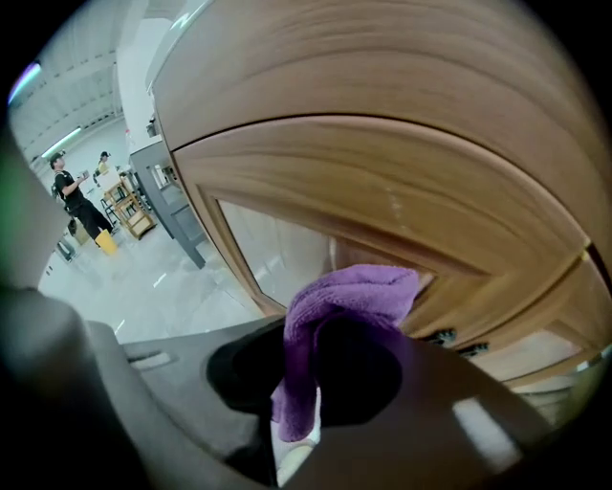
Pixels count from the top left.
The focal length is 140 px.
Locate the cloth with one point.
x=349, y=300
